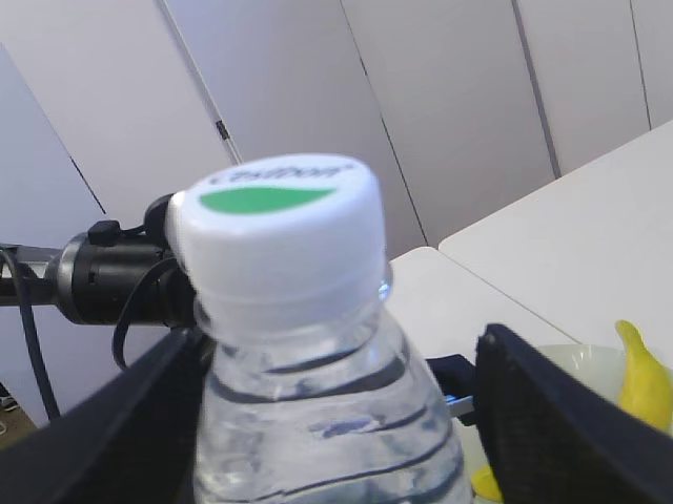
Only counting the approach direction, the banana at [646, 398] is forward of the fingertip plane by twenty-three centimetres.
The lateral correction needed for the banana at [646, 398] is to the right.
